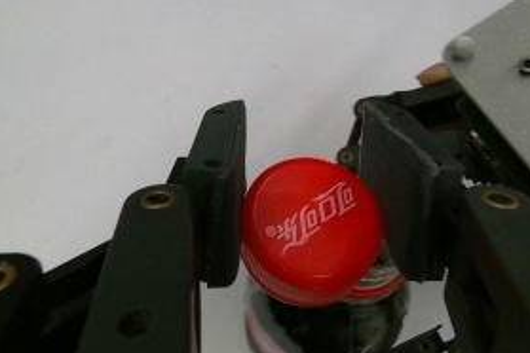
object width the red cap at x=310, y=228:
3.1 centimeters
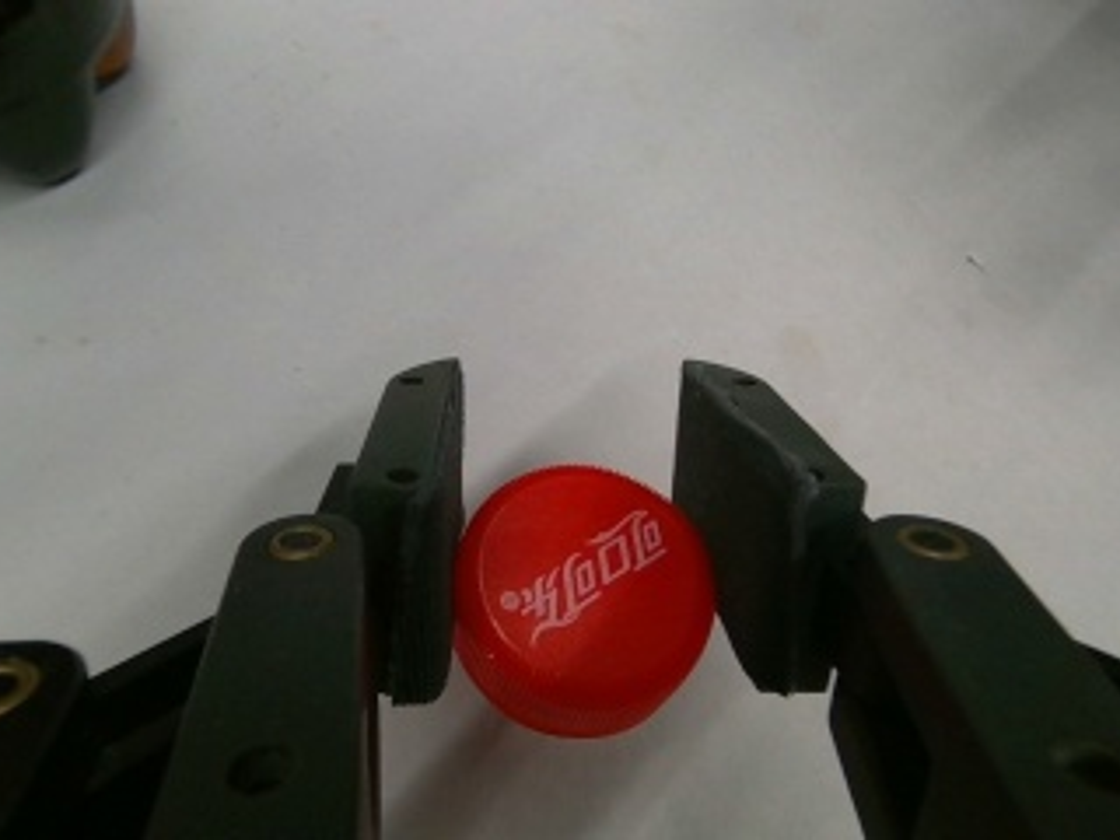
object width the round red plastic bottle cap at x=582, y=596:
3.0 centimeters
